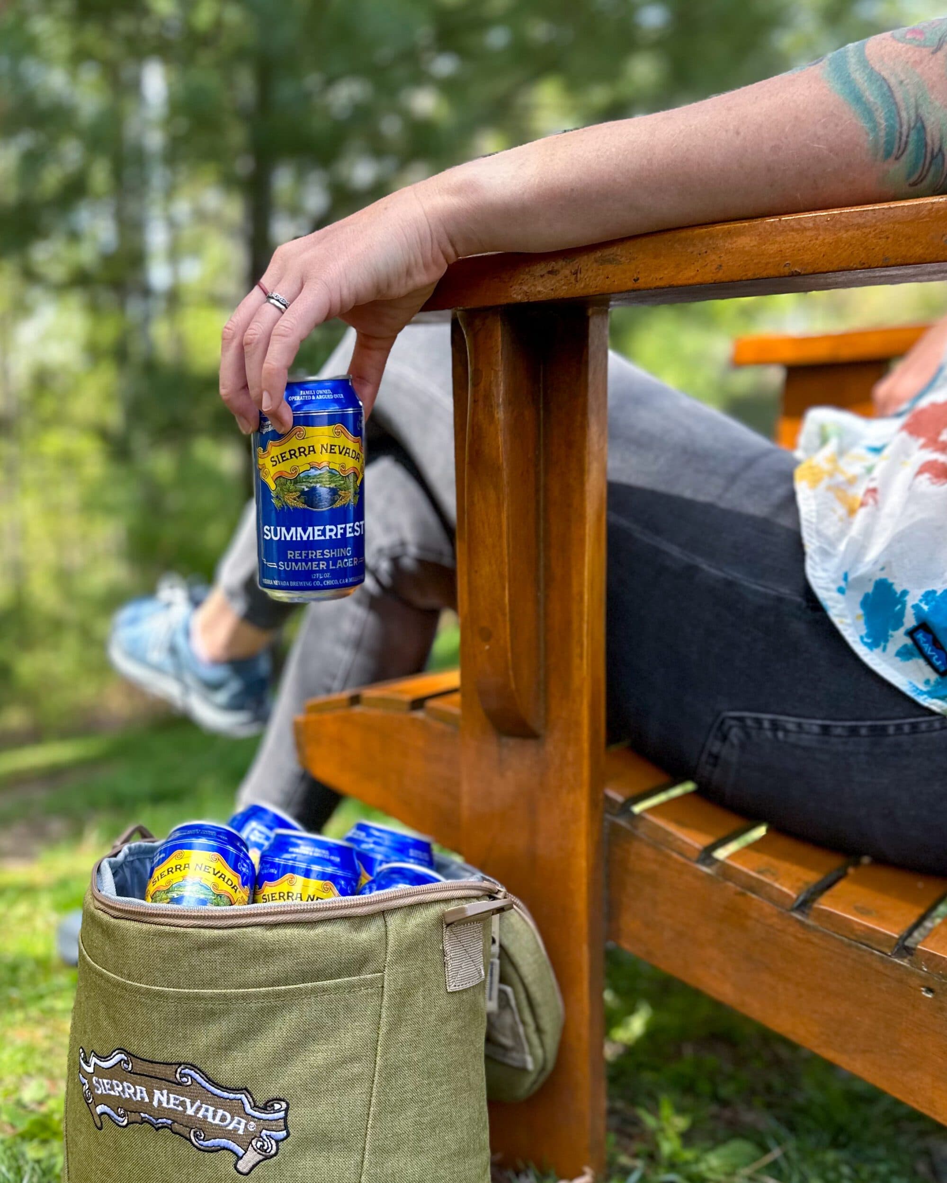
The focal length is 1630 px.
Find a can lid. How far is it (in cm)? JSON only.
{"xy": [311, 839], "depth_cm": 96.7}
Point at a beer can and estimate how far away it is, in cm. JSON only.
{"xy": [310, 493], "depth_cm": 94.5}
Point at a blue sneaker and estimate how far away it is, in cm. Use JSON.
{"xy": [181, 668], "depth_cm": 149.5}
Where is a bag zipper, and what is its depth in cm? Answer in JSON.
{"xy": [294, 909], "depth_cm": 88.5}
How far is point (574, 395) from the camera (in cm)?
97.3
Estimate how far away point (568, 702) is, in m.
1.000
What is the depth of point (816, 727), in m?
0.974
